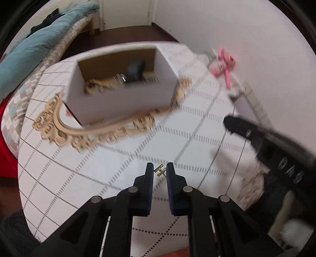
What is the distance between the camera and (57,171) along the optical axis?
151mm

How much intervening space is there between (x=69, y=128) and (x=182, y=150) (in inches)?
8.50

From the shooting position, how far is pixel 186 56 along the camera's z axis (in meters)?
0.337

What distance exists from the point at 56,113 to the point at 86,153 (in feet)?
0.433

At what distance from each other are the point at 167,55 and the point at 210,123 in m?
0.253

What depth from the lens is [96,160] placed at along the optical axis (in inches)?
6.83

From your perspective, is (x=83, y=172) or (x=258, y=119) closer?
(x=83, y=172)

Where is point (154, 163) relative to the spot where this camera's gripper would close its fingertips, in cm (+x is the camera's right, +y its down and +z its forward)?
(-0.7, 1.0, 5.5)

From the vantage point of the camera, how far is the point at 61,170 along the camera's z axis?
0.154 m

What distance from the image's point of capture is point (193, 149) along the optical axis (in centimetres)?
20.4

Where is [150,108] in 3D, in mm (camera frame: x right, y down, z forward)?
(-17, -48, 218)

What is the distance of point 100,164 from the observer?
0.172m

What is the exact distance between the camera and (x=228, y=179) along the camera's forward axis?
0.620 feet

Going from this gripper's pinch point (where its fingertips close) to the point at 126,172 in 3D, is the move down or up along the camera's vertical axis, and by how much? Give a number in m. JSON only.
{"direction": "down", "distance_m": 0.023}

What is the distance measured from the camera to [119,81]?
0.804 ft

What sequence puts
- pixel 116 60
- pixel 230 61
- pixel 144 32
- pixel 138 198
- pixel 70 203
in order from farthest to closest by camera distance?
pixel 144 32 → pixel 230 61 → pixel 116 60 → pixel 70 203 → pixel 138 198

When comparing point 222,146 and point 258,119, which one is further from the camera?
point 258,119

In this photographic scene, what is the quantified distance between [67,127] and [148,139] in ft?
0.541

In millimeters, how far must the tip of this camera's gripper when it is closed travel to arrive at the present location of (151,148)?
67

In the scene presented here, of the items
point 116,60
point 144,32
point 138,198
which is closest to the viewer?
point 138,198

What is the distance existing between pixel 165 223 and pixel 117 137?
0.159 m

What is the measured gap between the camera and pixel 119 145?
18.9cm

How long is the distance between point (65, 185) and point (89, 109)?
135 mm

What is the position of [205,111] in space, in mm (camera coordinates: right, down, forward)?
(100, -48, 243)

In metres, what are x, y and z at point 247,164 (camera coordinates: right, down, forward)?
(0.193, 0.066, 0.206)

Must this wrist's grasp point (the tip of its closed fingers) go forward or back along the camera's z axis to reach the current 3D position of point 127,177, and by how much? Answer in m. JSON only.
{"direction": "forward", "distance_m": 0.040}

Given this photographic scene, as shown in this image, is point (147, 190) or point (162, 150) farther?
point (162, 150)
